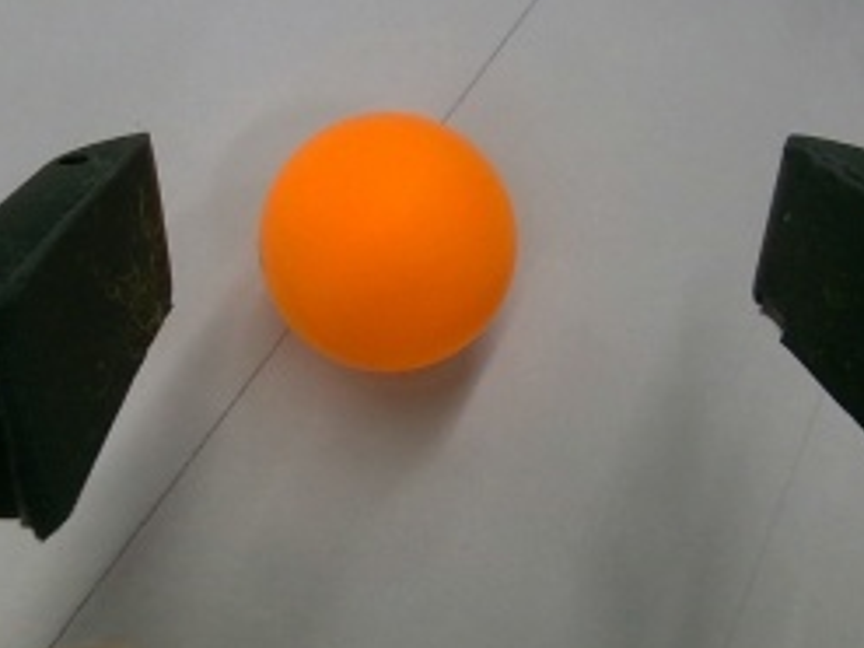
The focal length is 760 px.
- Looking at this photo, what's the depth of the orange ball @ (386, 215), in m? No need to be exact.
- 0.10 m
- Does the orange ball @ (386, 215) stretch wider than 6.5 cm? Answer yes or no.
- no
